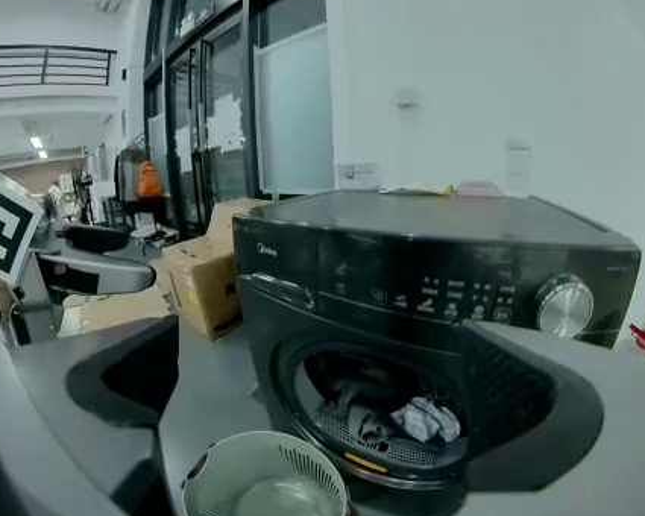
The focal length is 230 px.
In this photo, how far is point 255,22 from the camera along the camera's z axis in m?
1.24

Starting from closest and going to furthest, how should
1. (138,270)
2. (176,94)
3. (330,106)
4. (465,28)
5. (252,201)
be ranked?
(138,270), (465,28), (330,106), (252,201), (176,94)

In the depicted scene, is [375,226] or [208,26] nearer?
[375,226]

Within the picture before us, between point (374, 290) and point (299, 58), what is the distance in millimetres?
1726

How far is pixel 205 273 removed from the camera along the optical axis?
111.5 centimetres

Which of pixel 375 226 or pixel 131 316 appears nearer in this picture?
pixel 375 226

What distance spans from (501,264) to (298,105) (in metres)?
1.64

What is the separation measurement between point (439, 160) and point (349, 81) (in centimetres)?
55.6

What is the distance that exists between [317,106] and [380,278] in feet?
4.80

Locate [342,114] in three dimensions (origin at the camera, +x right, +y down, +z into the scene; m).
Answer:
(0.098, -0.675, 0.948)

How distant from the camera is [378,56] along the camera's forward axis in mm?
758

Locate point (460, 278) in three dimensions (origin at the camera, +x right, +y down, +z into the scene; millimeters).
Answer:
(139, 25, 216)

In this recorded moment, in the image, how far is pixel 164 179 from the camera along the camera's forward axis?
105.42 inches

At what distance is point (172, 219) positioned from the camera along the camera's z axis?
9.351ft

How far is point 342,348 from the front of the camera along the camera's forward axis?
0.34 metres

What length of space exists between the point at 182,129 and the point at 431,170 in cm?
271.2

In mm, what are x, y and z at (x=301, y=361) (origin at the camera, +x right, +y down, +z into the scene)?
(-40, 201, 433)

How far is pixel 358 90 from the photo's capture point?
86.6cm

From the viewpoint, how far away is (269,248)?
13.77 inches

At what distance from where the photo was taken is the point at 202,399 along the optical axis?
2.894 ft

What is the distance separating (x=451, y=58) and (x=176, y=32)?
11.161 ft

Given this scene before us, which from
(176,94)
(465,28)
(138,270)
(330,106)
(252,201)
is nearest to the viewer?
(138,270)

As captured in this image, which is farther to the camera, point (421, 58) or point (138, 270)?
point (421, 58)
